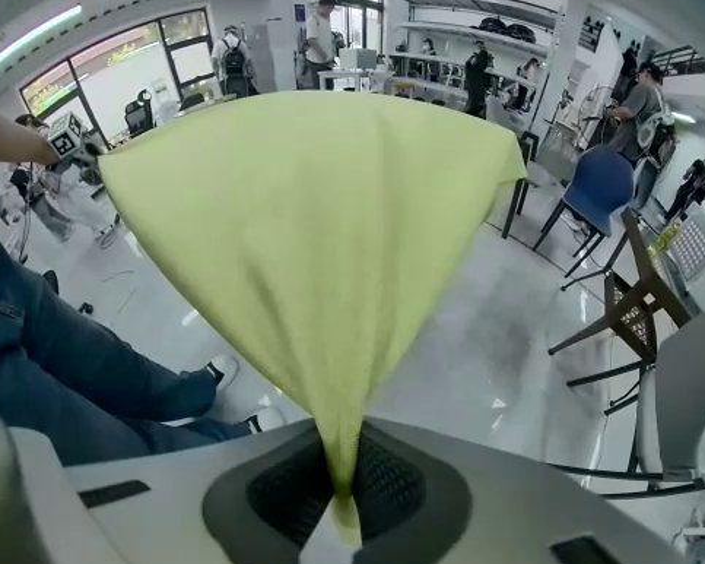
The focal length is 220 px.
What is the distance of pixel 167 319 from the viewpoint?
4.050 ft

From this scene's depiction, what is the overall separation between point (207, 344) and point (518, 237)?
255.9 centimetres

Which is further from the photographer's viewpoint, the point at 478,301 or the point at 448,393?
the point at 478,301

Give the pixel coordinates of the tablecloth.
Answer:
(308, 237)

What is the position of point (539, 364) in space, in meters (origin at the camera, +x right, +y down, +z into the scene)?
(1.139, 0.466, 1.070)

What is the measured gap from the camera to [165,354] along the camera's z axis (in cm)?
107.3

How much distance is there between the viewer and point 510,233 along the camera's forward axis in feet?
5.908

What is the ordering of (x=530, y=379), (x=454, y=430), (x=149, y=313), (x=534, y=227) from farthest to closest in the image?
(x=534, y=227)
(x=149, y=313)
(x=530, y=379)
(x=454, y=430)

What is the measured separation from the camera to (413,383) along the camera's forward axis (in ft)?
3.417

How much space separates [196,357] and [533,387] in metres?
1.955

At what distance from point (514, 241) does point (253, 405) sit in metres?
2.282

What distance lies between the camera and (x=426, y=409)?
958 mm

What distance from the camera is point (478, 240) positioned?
172.7cm

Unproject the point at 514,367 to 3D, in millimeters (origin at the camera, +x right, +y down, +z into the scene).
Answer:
(943, 468, 1072)

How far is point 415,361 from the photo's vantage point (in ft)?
3.659

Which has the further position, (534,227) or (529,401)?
(534,227)

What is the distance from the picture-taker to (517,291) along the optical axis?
1402mm

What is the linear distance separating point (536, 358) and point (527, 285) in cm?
58.1
